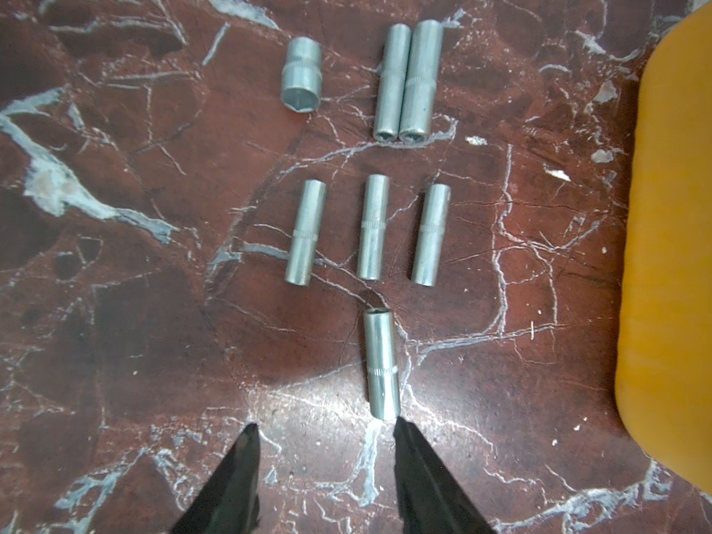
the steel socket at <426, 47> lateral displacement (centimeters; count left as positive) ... -4
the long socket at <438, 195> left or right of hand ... right
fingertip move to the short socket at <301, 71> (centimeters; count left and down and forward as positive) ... 1, -10, 9
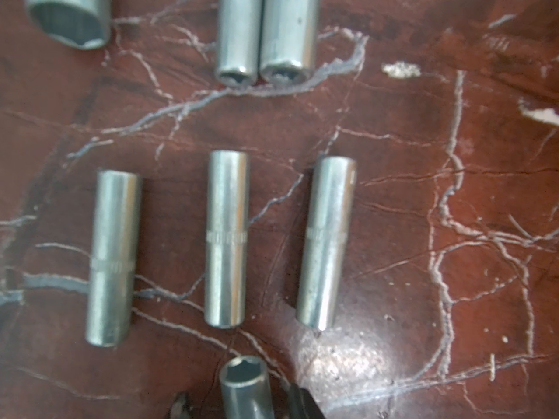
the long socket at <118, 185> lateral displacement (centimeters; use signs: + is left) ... 3
